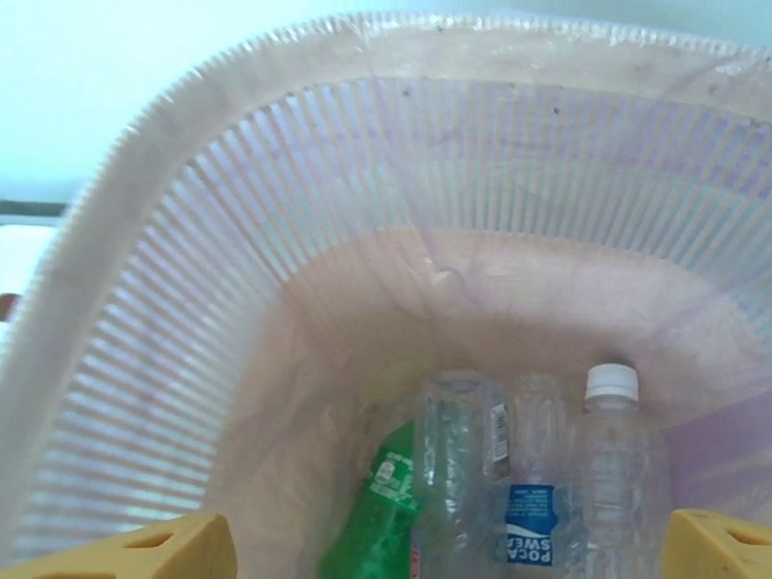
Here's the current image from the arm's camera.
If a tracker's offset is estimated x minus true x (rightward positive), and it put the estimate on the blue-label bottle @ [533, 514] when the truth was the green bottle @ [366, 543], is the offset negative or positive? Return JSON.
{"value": "positive"}
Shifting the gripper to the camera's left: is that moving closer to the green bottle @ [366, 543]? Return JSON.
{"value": "yes"}
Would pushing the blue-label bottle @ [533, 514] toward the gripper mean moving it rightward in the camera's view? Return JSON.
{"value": "no"}
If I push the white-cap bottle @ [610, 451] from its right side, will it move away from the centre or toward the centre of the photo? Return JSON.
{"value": "toward the centre"}
